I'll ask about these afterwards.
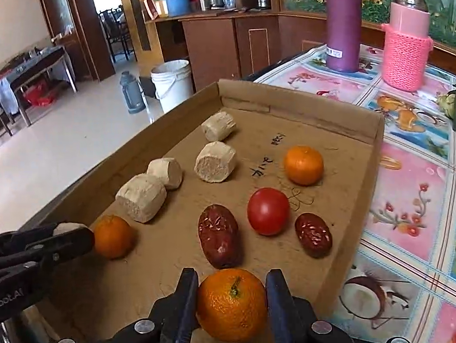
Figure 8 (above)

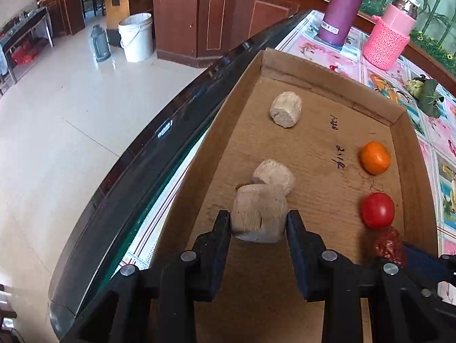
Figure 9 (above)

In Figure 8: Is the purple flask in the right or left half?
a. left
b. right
b
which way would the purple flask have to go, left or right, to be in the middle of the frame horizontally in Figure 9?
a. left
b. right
a
